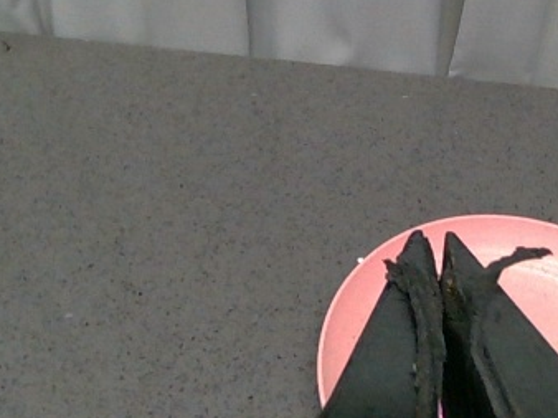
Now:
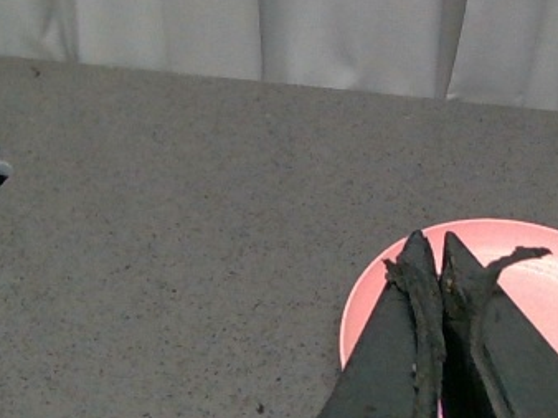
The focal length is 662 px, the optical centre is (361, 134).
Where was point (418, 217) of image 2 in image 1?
[413, 209]
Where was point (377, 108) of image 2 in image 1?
[372, 86]
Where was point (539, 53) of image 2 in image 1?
[549, 27]
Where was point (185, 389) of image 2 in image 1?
[146, 408]
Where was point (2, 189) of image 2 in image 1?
out of view
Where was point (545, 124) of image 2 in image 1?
[555, 105]
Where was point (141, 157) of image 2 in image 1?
[113, 141]
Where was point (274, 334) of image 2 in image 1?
[248, 345]
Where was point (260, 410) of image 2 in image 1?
out of view
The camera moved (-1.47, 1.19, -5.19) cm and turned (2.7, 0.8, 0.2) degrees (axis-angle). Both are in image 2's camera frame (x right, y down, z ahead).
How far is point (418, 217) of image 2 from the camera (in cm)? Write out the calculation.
In image 1: (413, 209)
Lens distortion: small
Corrected for the turn = (413, 209) rotated by (-2.7, -0.8, -0.2) degrees = (404, 241)
Parallax in y = 241 - 217 = 24 px
Pixels from centre = 241 - 134 = 107 px
Depth = (focal length * move down - pixels from centre * move ahead) / parallax = (662 * 1.19 - 107 * (-5.19)) / 24 = (787.78 - (-555.33)) / 24 = 1343.11 / 24 = 56.0 cm
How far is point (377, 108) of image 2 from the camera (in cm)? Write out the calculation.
In image 1: (372, 86)
Lens distortion: small
Corrected for the turn = (372, 86) rotated by (-2.7, -0.8, -0.2) degrees = (363, 117)
Parallax in x = 363 - 377 = -14 px
Pixels from centre = 363 - 361 = 2 px
Depth = (focal length * move right - pixels from centre * move ahead) / parallax = (662 * (-1.47) - 2 * (-5.19)) / (-14) = (-973.14 - (-10.38)) / (-14) = -962.76 / (-14) = 68.8 cm
